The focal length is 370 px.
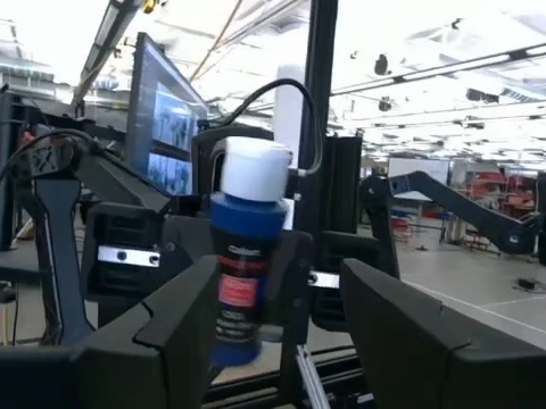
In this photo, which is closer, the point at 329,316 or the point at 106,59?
the point at 329,316

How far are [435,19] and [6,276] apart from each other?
528.7 centimetres

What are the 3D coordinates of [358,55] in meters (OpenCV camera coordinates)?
(1.204, -2.116, 5.311)

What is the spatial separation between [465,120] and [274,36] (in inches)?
116.94

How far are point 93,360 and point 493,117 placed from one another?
20.604 ft

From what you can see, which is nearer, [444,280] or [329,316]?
[329,316]

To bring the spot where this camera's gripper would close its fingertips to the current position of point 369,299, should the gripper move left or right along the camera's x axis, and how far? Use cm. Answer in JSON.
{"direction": "right", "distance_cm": 2.0}

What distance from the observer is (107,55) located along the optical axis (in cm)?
354.9

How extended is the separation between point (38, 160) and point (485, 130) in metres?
6.06

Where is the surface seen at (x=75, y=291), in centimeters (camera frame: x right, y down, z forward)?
(-26.1, 11.5, 46.6)

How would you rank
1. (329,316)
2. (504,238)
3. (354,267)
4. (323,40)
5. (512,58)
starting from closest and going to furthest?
(354,267) < (329,316) < (323,40) < (504,238) < (512,58)

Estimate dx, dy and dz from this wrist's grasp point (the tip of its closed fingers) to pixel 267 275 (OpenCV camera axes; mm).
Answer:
(-4, 9, 39)

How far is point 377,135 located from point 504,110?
170.6 cm

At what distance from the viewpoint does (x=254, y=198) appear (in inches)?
5.48

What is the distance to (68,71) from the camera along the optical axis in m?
4.75

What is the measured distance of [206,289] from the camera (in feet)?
0.28

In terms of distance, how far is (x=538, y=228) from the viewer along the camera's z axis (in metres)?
0.62

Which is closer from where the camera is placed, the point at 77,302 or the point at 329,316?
the point at 329,316

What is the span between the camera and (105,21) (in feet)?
9.80

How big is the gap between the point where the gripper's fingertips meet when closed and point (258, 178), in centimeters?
4.1

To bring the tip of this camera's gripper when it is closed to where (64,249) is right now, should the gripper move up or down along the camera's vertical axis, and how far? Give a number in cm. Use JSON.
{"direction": "down", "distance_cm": 3.9}

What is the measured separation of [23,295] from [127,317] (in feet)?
3.46

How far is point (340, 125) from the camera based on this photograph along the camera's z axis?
5.76 metres

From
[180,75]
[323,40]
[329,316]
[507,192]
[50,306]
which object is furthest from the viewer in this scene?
[507,192]

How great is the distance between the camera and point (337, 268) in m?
0.24

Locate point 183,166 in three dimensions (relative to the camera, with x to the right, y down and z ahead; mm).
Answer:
(-255, -108, 1034)

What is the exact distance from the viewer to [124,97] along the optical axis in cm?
461.3
